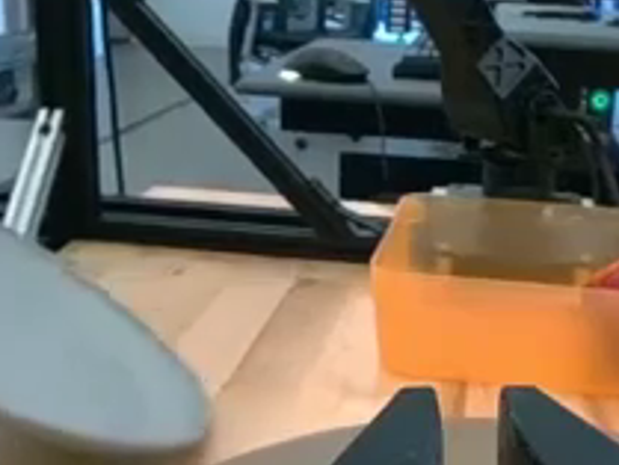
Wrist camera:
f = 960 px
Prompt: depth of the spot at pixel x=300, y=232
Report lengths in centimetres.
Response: 79.2 centimetres, roughly.

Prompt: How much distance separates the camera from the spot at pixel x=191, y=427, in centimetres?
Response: Close to 47.9 centimetres.

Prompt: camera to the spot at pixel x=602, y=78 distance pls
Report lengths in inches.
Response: The depth is 46.3 inches.

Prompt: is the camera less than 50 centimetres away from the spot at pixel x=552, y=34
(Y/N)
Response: N

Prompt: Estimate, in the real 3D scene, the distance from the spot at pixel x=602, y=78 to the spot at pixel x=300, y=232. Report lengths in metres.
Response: 0.565 metres or so.

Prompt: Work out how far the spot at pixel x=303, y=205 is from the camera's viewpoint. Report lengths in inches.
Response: 30.3 inches or so.

